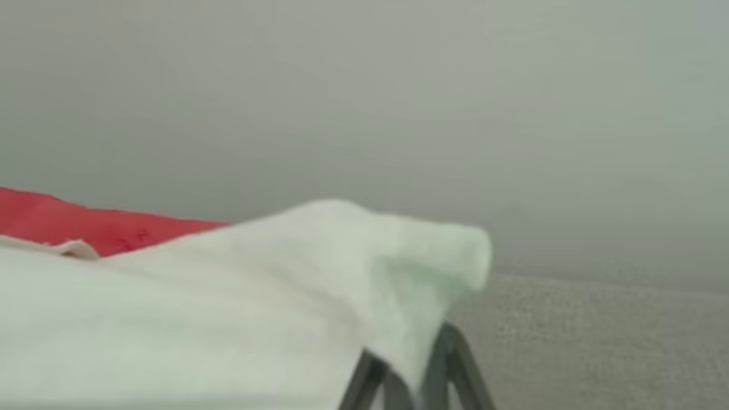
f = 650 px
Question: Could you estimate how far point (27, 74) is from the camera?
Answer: 15.4 in.

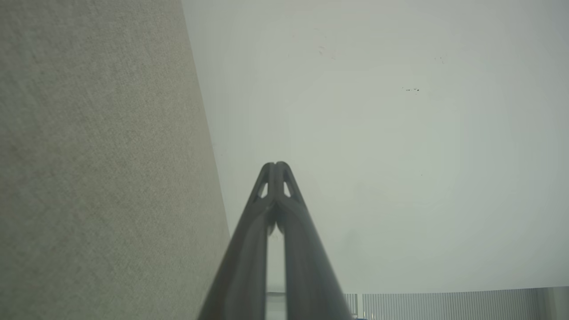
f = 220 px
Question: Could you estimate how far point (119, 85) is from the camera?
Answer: 7.0 in.

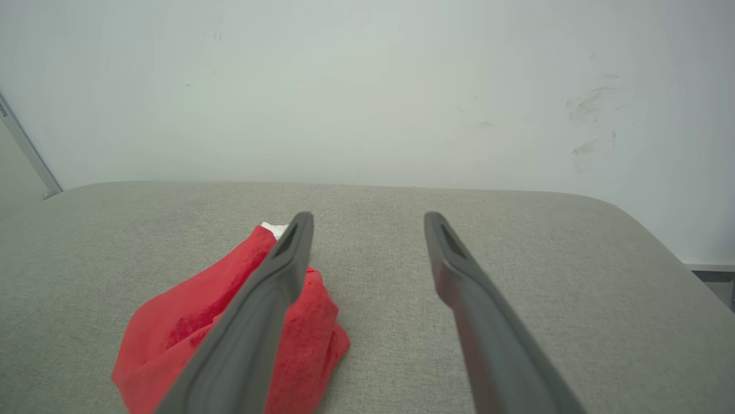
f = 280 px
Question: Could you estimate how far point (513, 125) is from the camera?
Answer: 22.3 in.

